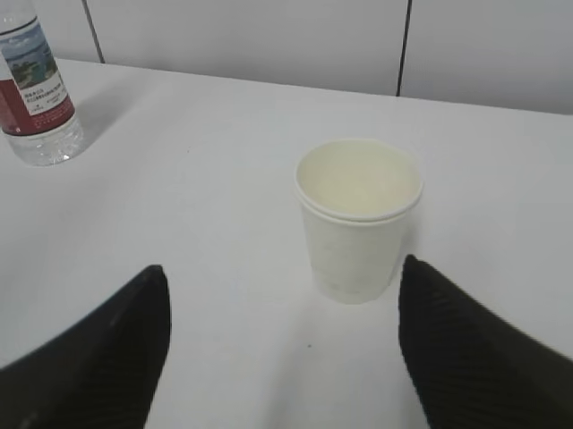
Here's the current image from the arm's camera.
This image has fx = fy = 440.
Q1. Point (158, 262) is how far from the camera in cm?
A1. Around 32.0 cm

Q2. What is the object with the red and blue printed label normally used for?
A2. It is normally used for holding drinking water or another beverage.

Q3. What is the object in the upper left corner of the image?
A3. It is a clear plastic bottle with a printed label.

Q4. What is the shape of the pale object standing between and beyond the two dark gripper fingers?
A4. A tapered cylinder, wider at the top.

